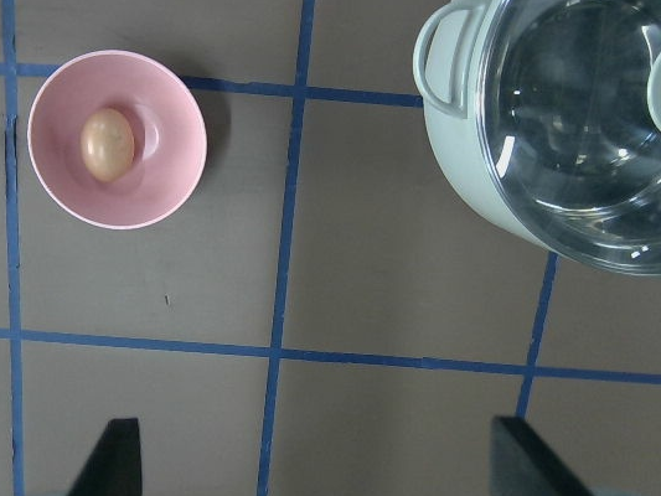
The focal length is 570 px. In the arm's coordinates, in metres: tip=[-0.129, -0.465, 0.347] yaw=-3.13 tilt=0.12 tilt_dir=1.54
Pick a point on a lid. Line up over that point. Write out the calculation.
Lid: pixel (568, 133)
Going straight down, the gripper lands at: (283, 202)
Offset right in the picture ≈ 0.213 m
Offset up in the picture ≈ 0.061 m
Picture right, in the arm's axes = (cos(yaw), sin(yaw)) = (cos(-3.13), sin(-3.13)) = (-1.000, -0.012)
Picture up, in the arm's axes = (-sin(yaw), cos(yaw)) = (0.012, -1.000)
Move = offset right * picture right + offset up * picture up = 0.213 * (-1.000, -0.012) + 0.061 * (0.012, -1.000) = (-0.212, -0.064) m
Goal = tip + move = (-0.129, -0.465) + (-0.212, -0.064) = (-0.341, -0.529) m
Length of the move = sqrt((-0.212)^2 + (-0.064)^2) = 0.221 m
Lined up before the move (within 0.02 m)? 0.221 >= 0.02, so no
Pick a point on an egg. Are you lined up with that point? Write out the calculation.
Egg: pixel (106, 137)
Going straight down, the gripper lands at: (283, 202)
Offset right in the picture ≈ -0.140 m
Offset up in the picture ≈ 0.061 m
Picture right, in the arm's axes = (cos(yaw), sin(yaw)) = (cos(-3.13), sin(-3.13)) = (-1.000, -0.012)
Picture up, in the arm's axes = (-sin(yaw), cos(yaw)) = (0.012, -1.000)
Move = offset right * picture right + offset up * picture up = -0.140 * (-1.000, -0.012) + 0.061 * (0.012, -1.000) = (0.141, -0.059) m
Goal = tip + move = (-0.129, -0.465) + (0.141, -0.059) = (0.012, -0.524) m
Length of the move = sqrt(0.141^2 + (-0.059)^2) = 0.153 m
Lined up (within 0.02 m)? 0.153 >= 0.02, so no
